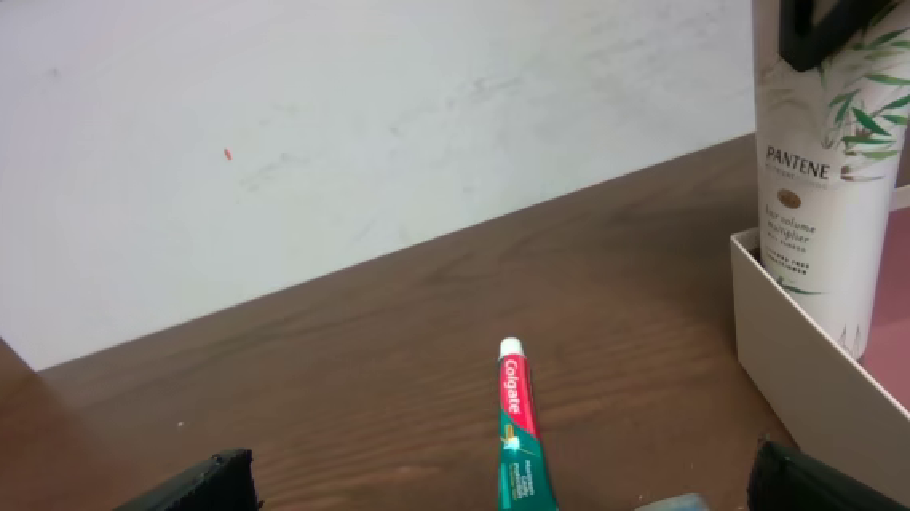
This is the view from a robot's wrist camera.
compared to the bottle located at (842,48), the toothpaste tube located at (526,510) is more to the left in this shot.
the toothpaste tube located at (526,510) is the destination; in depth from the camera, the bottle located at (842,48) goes farther
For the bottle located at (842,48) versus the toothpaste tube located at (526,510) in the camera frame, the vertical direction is up.
